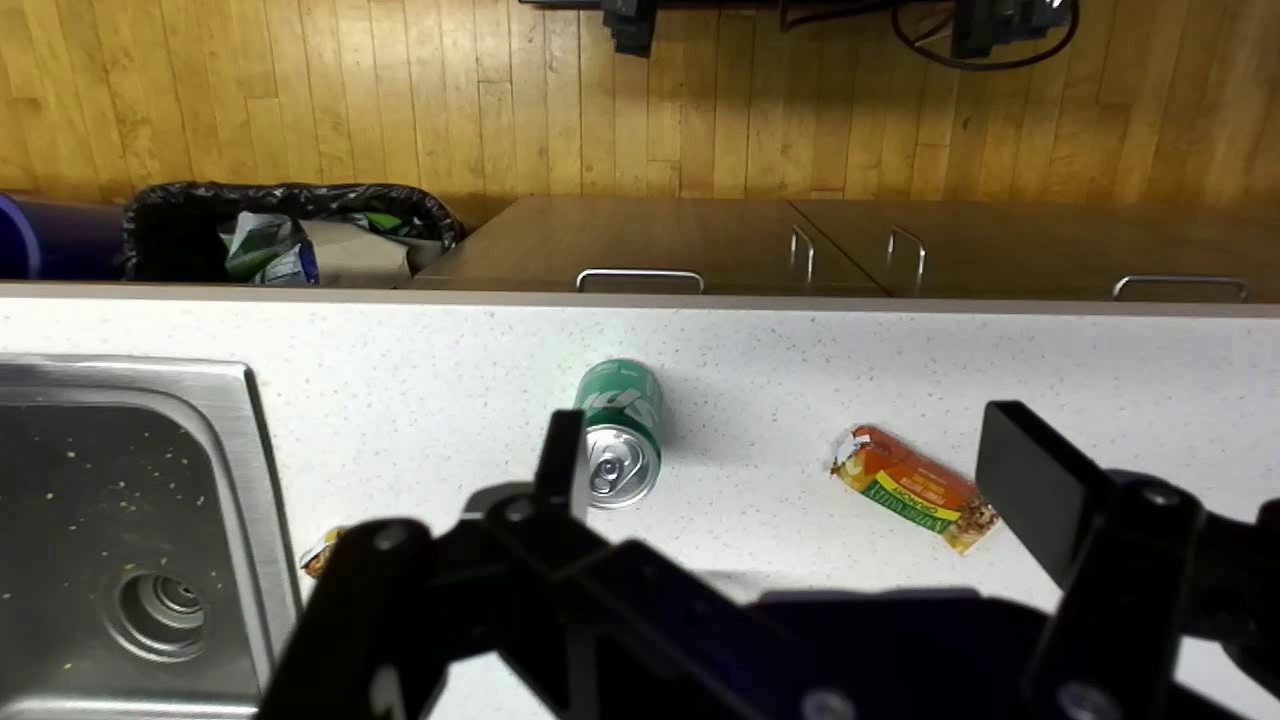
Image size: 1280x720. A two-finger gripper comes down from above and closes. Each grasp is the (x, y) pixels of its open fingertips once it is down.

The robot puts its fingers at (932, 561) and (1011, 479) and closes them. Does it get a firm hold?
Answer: No

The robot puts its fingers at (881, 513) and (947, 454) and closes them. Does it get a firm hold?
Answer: Yes

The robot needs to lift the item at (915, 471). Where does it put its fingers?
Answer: [[881, 514], [941, 448]]

